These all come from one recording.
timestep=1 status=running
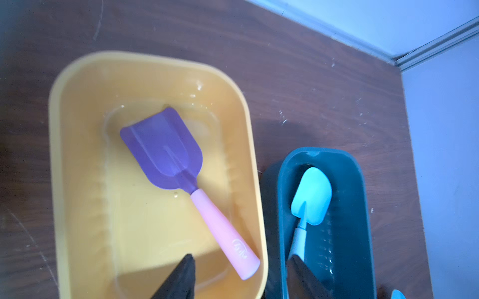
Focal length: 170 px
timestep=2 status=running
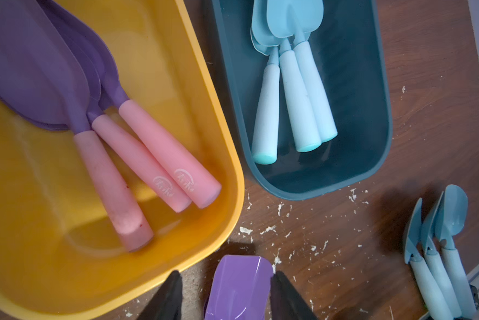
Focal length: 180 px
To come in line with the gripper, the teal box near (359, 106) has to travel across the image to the left.
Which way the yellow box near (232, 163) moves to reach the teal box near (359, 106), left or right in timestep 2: right.
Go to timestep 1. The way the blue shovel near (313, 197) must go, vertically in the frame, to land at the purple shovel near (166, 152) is up.
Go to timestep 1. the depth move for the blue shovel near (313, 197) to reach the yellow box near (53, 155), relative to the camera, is closer
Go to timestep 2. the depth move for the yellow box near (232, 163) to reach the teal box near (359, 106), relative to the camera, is farther
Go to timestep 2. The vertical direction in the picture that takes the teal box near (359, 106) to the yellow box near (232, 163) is down.
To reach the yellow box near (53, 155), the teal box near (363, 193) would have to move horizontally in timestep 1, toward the left.
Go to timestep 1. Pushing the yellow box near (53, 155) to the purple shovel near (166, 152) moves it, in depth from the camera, farther
